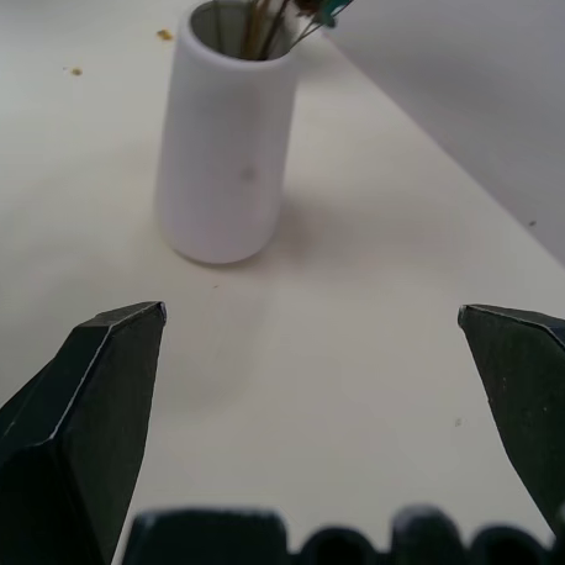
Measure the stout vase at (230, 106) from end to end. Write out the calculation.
True span ≈ 14.2 cm
Opposite edges: (209, 262), (244, 7)
Span in pixels = √((244 − 209)² + (262 − 7)²) = 257 px
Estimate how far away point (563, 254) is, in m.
0.39
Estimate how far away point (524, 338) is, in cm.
8.1
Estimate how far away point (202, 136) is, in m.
0.24
